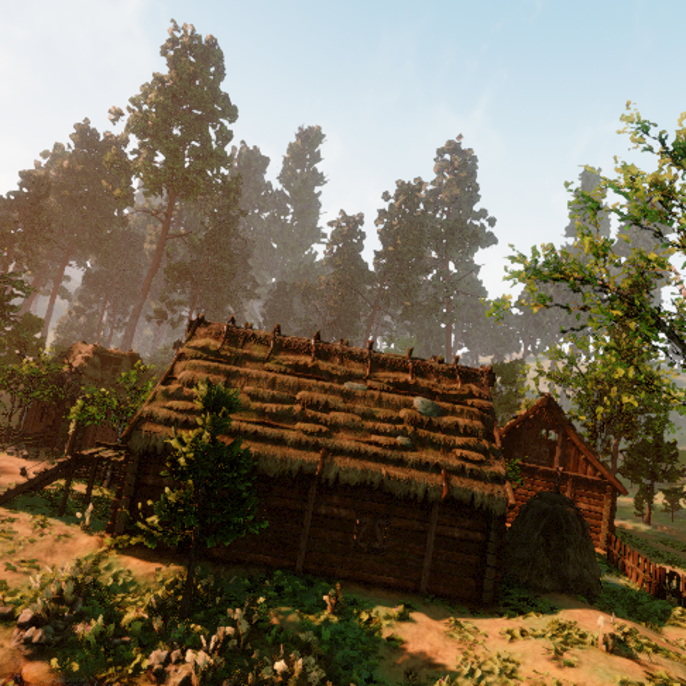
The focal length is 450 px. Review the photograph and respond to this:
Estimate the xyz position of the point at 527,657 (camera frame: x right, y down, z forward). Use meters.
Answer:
(4.21, 7.18, 10.09)

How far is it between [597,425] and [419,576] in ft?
88.2

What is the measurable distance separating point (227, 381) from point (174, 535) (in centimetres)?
597

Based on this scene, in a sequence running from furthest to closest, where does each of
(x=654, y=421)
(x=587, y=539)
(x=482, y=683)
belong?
(x=654, y=421) > (x=587, y=539) > (x=482, y=683)

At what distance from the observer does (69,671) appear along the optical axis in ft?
32.7

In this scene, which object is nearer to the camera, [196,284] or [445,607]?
[445,607]

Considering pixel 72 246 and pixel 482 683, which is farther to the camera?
pixel 72 246

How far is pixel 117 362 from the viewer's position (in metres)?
30.5

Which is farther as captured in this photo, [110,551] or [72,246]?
[72,246]

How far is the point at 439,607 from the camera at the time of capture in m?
13.3

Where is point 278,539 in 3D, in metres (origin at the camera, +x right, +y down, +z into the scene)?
(-2.04, 6.32, 14.35)

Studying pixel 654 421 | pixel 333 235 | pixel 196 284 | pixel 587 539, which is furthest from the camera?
pixel 333 235

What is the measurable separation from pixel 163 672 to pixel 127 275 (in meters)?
70.0

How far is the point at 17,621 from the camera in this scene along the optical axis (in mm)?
10669

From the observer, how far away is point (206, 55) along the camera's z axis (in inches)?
2689

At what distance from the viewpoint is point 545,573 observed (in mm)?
14643

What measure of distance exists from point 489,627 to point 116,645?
9507 millimetres

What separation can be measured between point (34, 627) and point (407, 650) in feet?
29.1

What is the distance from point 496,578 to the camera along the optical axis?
14260mm

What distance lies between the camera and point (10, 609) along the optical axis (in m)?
11.1

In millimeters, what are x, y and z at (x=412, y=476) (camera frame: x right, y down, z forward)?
(2255, 4301, 14364)

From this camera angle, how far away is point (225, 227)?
2709 inches

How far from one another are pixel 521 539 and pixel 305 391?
30.2ft
